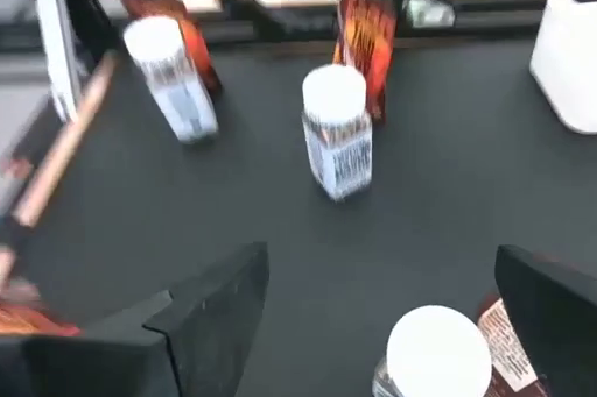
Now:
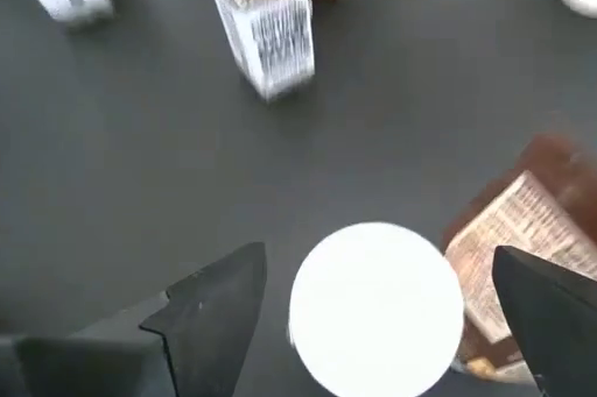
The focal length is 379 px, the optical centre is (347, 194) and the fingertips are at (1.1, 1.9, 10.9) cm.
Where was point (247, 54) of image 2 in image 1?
[325, 172]
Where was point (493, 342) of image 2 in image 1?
[517, 391]
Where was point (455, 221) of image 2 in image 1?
[482, 301]
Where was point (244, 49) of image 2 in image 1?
[323, 169]
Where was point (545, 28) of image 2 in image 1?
[547, 144]
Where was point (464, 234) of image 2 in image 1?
[490, 310]
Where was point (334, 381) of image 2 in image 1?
out of view
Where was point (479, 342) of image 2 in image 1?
[506, 392]
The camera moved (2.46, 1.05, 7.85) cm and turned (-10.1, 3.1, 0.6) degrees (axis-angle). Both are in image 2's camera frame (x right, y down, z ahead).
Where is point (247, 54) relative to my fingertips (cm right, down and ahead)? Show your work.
Same point in image 1: (325, 172)
Lens distortion: small
With the camera's turn undone = (325, 172) rotated by (10.1, -3.1, -0.6) degrees = (303, 104)
Shift in x = 303 - 247 = 56 px
Pixels from centre = 303 - 347 = -44 px
Depth = (focal length × move right - pixels from centre × move ahead) / shift = (379 × 2.46 - (-44) × 7.85) / 56 = (932.34 - (-345.4)) / 56 = 1277.74 / 56 = 22.8 cm
Right of the camera ≈ -6.1 cm
Down from the camera ≈ -8.6 cm
From the fingertips = (right, down, depth) - fingertips = (-6.1, -8.6, 22.8) - (1.1, 1.9, 10.9) = (-7.2, -10.5, 11.9) cm
Would closing now pinch that exact spot? no
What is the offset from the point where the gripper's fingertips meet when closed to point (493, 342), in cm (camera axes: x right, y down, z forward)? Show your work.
Same point in image 1: (517, 391)
Lens distortion: small
With the camera's turn undone = (517, 391) rotated by (10.1, -3.1, -0.6) degrees = (484, 308)
Shift in y = 308 - 342 = -34 px
Pixels from centre = 308 - 194 = 114 px
Depth = (focal length × move down - pixels from centre × move ahead) / shift = (379 × 1.05 - 114 × 7.85) / (-34) = (397.95 - 894.9) / (-34) = -496.95 / (-34) = 14.6 cm
Right of the camera = (x - centre x) × depth / focal length = (493 - 347) × 14.6 / 379 = 5.6 cm
Down from the camera = (y - centre y) × depth / focal length = (342 - 194) × 14.6 / 379 = 5.7 cm
From the fingertips = (right, down, depth) - fingertips = (5.6, 5.7, 14.6) - (1.1, 1.9, 10.9) = (4.5, 3.8, 3.7) cm
Would closing now pinch that exact spot? no
